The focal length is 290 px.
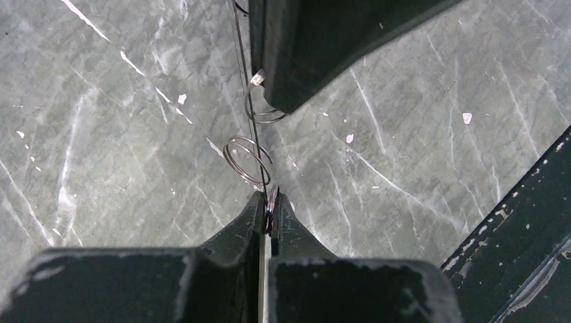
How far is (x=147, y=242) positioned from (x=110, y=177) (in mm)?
60

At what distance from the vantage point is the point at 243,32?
0.24 m

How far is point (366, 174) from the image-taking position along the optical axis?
245 mm

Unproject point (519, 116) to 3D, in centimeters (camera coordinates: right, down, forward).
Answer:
(20.8, -4.2, 25.5)

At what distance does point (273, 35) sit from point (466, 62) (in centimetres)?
25.1

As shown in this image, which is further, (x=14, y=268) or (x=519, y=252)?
(x=519, y=252)

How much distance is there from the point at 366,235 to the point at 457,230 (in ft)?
0.27

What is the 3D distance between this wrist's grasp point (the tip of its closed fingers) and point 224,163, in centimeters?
10.0

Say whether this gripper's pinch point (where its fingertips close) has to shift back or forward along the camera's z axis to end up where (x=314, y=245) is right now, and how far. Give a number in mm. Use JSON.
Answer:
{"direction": "back", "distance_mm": 67}

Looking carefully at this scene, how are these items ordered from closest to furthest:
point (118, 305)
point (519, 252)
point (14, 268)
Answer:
point (118, 305) < point (14, 268) < point (519, 252)

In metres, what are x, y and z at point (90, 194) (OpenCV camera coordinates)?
(-0.155, 0.025, 0.230)

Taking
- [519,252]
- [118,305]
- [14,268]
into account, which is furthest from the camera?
[519,252]

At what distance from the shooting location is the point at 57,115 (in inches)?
9.05

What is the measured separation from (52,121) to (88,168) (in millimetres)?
47

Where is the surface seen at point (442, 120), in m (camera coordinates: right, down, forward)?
(0.136, -0.038, 0.251)

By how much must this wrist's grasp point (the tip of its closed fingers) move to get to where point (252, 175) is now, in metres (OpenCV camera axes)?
(-0.021, -0.007, 0.090)

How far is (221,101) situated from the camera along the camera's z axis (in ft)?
0.78

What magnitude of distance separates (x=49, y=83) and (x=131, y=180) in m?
0.10

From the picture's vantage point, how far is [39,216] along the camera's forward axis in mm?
227

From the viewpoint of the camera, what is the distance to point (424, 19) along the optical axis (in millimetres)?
76

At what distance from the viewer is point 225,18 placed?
0.24m

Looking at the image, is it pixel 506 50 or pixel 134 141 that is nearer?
pixel 134 141

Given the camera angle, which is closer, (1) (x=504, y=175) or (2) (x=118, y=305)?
(2) (x=118, y=305)

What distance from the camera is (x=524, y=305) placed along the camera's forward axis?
0.809 feet

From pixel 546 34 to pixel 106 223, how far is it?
0.41 metres

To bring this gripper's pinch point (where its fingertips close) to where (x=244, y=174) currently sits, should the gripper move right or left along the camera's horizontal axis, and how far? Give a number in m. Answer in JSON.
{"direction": "left", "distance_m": 0.027}

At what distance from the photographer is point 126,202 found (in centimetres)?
23.2
